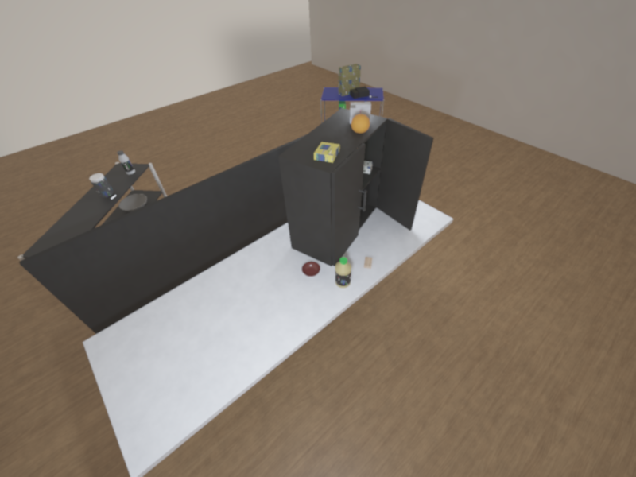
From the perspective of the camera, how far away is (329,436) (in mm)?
1676

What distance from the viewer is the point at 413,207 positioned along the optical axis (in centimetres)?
151.2

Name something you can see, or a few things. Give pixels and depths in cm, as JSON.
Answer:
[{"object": "bottle", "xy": [343, 273], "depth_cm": 130.3}, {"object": "box", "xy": [359, 109], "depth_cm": 131.8}, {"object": "bowl", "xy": [311, 269], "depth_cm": 145.2}]

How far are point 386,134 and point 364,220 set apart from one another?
1.464 ft

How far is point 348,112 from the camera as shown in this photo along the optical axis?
1.445 meters

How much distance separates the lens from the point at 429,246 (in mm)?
2610

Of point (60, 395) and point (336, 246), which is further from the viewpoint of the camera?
point (60, 395)

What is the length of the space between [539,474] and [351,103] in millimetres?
1953

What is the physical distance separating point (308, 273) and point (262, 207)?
58.1cm

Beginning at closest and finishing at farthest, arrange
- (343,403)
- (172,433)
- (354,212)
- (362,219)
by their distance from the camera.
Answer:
(172,433) → (354,212) → (362,219) → (343,403)

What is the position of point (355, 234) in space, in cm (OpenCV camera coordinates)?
(18.6, -1.8, 155.6)

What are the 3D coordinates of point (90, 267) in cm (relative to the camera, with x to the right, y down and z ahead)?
(-96.1, 12.2, 133.1)

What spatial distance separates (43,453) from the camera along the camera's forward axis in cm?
166.8

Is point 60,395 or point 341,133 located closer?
point 341,133

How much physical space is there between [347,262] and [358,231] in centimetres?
31.6

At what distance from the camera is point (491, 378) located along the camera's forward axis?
185.3 cm

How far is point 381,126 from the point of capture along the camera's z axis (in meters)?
1.416

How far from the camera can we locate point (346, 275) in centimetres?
131.3
